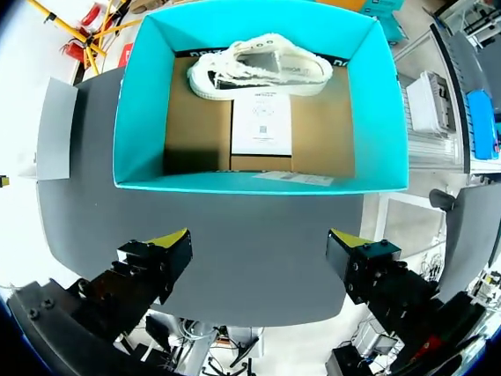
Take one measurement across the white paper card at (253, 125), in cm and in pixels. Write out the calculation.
True span ≈ 10.9 cm
Edges: (232, 125), (290, 125)
Span in pixels = 290 - 232 = 58 px
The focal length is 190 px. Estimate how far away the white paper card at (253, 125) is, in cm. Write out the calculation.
Distance from the camera = focal length * true span / span in pixels = 190 * 10.9 / 58 = 35.7 cm
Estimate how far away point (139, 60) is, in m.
0.208
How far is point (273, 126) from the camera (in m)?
0.348
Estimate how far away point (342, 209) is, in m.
0.353
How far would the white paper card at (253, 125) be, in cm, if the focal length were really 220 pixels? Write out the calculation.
Distance from the camera = focal length * true span / span in pixels = 220 * 10.9 / 58 = 41.3 cm
